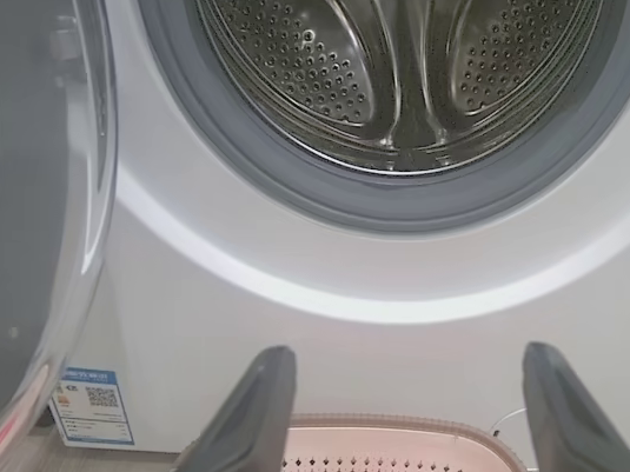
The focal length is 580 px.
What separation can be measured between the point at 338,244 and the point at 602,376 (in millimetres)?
288

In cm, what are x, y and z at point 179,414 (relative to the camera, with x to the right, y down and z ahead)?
(-13.7, 18.2, 59.6)

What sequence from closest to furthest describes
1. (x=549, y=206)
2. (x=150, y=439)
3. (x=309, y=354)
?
(x=549, y=206)
(x=309, y=354)
(x=150, y=439)

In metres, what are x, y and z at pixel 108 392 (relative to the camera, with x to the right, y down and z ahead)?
(-0.200, 0.155, 0.591)

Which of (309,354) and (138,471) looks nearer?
(309,354)

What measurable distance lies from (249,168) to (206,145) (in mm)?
34

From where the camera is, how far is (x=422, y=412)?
0.559m

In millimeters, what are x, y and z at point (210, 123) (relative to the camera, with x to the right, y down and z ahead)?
(-73, -79, 454)

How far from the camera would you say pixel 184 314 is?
0.525m

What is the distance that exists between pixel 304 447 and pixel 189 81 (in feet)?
1.052

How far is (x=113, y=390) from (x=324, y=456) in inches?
8.54

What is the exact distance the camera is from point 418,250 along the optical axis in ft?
1.593

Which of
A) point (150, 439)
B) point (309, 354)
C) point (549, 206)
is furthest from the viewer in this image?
point (150, 439)

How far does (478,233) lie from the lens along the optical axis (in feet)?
1.552

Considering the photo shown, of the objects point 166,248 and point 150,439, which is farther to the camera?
point 150,439

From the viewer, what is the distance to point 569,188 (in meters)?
0.442

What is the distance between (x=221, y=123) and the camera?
0.454m

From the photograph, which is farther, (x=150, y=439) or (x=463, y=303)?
(x=150, y=439)

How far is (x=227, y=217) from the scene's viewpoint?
19.36 inches

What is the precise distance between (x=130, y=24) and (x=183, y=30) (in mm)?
33

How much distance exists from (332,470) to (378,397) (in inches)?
3.27

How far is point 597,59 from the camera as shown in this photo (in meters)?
0.398

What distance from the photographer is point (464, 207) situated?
1.512ft
